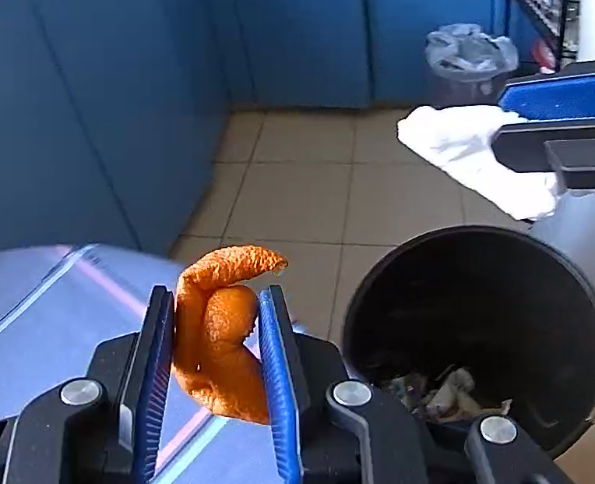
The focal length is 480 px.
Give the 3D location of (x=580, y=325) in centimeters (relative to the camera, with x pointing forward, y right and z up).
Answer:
(35.9, 24.6, -7.6)

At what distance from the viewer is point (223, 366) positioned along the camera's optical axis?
0.113 meters

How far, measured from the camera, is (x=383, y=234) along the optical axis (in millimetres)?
1141

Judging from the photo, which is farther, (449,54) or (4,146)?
(449,54)

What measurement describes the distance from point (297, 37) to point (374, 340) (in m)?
1.095

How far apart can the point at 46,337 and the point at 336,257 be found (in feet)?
2.821

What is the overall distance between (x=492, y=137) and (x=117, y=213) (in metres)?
0.856

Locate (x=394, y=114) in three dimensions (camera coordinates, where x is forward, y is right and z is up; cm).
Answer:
(146.4, 31.4, 39.1)

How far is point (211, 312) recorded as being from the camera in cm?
11.7

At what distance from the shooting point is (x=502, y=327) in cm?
47.8

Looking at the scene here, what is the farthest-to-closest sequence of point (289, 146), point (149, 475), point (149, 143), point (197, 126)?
point (289, 146) > point (197, 126) > point (149, 143) > point (149, 475)

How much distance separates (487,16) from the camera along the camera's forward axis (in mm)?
1164

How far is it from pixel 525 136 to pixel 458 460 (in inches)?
3.78

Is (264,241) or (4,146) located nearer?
(4,146)

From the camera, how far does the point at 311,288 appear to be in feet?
3.464

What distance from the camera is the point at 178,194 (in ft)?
3.745

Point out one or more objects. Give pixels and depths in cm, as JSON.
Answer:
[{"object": "orange peel", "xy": [223, 344], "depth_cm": 11.3}, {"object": "bag", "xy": [468, 64], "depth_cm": 107.2}, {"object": "black trash bin", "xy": [484, 329], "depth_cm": 49.8}]

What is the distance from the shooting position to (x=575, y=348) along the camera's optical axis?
1.208ft
